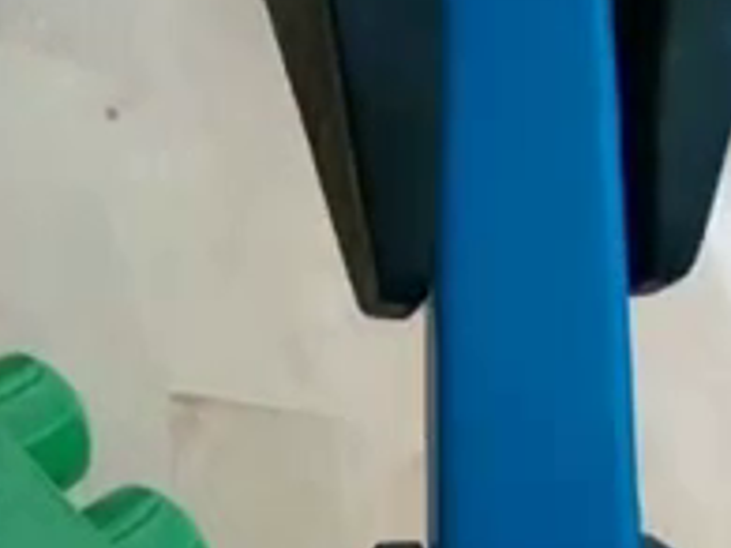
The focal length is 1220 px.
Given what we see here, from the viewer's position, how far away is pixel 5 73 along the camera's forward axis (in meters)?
0.295

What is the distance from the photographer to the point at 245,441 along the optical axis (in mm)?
255

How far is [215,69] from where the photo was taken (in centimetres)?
33.5

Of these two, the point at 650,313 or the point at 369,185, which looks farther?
the point at 650,313

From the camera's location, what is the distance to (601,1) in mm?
99

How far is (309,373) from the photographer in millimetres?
277

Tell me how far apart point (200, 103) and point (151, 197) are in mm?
42

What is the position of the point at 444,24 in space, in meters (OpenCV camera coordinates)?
(0.006, -0.019, 0.097)

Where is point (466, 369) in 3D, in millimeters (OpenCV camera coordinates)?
(7, 7, 88)

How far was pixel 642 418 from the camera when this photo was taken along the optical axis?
32.3cm

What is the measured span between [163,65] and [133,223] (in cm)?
6.1

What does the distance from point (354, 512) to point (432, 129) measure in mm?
172

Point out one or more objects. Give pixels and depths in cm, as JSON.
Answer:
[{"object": "green studded bar", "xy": [58, 546], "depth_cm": 18.4}]

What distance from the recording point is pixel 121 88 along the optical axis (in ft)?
1.020

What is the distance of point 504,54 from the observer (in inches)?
3.79

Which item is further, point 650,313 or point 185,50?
point 650,313

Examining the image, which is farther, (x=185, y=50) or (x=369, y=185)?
(x=185, y=50)

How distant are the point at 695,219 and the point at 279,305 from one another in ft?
0.633
